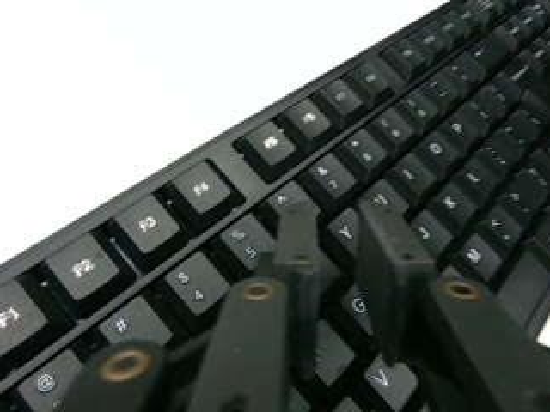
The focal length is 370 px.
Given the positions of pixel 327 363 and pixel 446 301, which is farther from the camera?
pixel 327 363

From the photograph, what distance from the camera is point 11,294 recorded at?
0.095 metres

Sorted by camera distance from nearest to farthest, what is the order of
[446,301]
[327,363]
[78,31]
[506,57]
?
1. [446,301]
2. [327,363]
3. [78,31]
4. [506,57]

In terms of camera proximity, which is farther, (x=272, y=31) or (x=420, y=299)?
(x=272, y=31)

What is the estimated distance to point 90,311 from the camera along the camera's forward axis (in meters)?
0.099

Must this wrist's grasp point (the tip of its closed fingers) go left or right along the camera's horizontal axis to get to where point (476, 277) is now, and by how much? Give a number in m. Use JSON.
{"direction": "right", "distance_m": 0.052}

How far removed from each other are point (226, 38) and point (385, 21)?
0.315 feet

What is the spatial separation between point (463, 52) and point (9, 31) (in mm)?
199

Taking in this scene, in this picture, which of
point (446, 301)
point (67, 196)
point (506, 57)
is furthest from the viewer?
point (506, 57)

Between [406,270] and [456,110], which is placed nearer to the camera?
[406,270]

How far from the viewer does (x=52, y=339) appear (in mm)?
95

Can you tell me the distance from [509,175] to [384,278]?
0.117 m

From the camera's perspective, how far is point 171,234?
4.24 inches

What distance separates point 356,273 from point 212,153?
0.198 feet

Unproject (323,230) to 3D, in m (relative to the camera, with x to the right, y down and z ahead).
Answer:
(0.016, 0.008, 0.121)

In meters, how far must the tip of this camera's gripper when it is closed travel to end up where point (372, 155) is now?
0.039

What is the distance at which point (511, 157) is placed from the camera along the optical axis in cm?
15.3

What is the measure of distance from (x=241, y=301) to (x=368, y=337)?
0.193ft

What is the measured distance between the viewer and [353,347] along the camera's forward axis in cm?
11.0

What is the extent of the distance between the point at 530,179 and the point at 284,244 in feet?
0.425

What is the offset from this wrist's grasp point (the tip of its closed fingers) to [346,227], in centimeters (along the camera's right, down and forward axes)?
(0.4, 0.0, 0.9)

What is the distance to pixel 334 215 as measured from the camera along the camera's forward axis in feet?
0.415

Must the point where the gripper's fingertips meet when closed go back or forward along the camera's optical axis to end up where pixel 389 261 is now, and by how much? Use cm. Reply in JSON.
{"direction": "back", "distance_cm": 4.1}

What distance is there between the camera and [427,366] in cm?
6.7

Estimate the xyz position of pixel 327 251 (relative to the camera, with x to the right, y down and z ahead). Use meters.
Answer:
(0.017, 0.015, 0.118)

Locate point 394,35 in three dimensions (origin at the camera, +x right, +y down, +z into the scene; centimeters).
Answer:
(5.6, -8.1, 17.2)

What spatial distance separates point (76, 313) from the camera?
98mm
